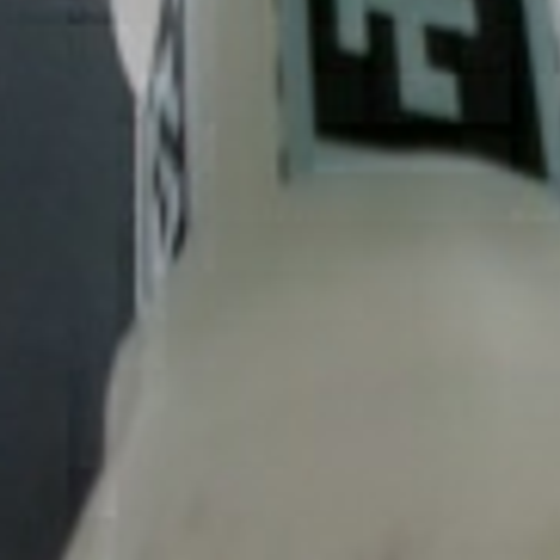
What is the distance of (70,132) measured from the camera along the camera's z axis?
0.26 m

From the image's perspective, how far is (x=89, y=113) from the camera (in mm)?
260

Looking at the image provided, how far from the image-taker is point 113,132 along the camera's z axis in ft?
0.86

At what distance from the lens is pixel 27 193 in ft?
0.91

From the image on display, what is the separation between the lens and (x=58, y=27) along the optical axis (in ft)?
0.80

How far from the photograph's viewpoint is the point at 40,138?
266 millimetres
